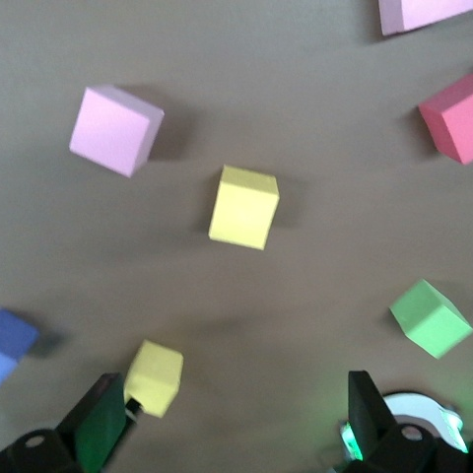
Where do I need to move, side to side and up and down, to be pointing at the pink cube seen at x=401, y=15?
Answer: That's 13.1 centimetres to the right and 23.0 centimetres up.
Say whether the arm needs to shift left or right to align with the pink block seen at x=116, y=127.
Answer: Left, I think.
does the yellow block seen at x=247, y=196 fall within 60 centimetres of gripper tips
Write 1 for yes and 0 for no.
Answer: 1
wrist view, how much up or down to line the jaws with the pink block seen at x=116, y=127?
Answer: The pink block seen at x=116, y=127 is 13.8 centimetres up.
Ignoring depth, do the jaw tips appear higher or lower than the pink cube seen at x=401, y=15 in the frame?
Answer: The jaw tips are lower in the frame.
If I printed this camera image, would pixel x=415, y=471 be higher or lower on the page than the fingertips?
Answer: In the camera image, pixel x=415, y=471 appears lower than the fingertips.
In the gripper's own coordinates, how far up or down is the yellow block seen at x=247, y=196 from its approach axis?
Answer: The up/down move of the end effector in its own frame that lines it up with the yellow block seen at x=247, y=196 is 7.5 centimetres up.
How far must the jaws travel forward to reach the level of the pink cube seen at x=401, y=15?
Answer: Looks like 18.4 centimetres.
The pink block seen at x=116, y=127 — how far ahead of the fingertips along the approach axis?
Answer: About 19.9 centimetres, forward only.
